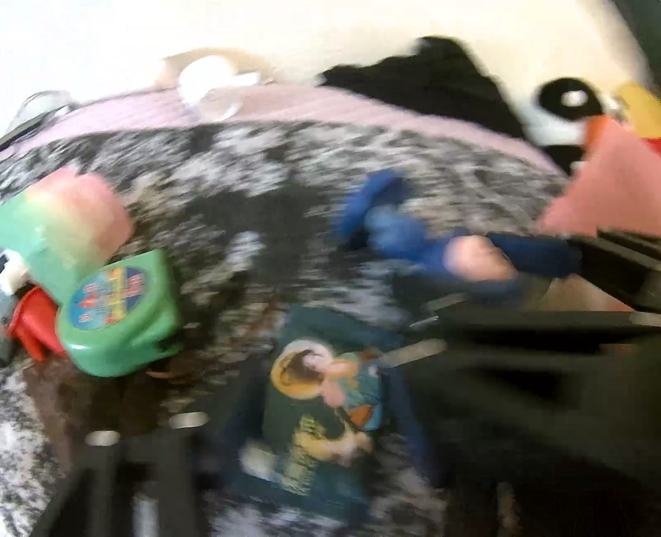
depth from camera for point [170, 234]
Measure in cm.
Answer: Somewhere near 15 centimetres.
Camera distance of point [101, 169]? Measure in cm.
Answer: Point [101, 169] sits about 17 centimetres away.
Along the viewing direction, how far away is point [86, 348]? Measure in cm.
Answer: Around 8 centimetres.
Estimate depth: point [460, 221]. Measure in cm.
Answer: Point [460, 221] sits about 19 centimetres away.
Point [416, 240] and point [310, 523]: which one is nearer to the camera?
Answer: The closer one is point [310, 523].
